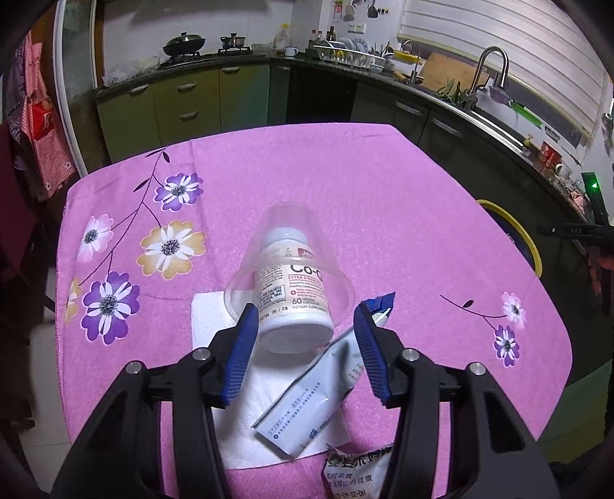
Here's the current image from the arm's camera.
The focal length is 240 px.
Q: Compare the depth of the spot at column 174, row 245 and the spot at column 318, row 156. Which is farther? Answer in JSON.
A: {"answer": "spot at column 318, row 156"}
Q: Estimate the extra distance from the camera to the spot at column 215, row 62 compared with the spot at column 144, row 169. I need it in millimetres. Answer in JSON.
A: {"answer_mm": 860}
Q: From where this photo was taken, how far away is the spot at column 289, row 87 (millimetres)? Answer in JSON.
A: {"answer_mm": 1309}
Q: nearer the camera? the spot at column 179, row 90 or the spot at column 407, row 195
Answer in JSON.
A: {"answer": "spot at column 407, row 195"}
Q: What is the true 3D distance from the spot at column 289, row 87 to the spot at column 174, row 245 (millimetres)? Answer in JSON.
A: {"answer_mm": 1558}
